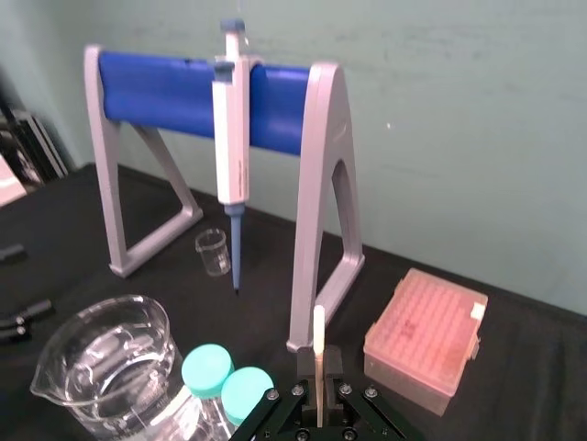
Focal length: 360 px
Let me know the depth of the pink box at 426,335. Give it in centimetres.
33.7 cm

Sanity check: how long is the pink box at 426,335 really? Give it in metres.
0.126 m

